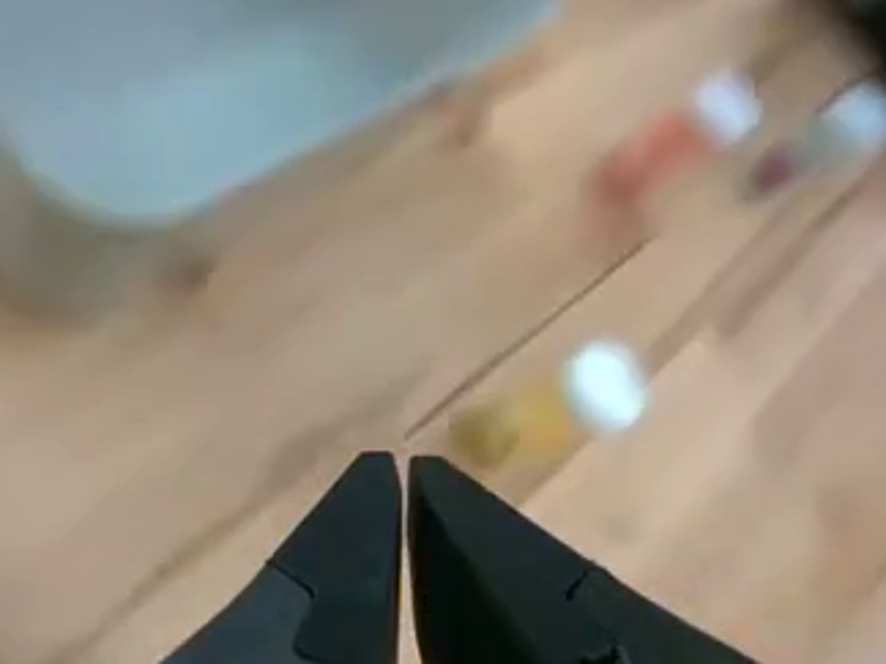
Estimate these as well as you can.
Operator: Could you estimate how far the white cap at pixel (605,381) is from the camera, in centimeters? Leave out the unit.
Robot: 26.8
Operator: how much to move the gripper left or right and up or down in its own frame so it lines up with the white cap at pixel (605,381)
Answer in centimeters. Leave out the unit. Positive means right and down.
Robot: [+7.4, +4.9]
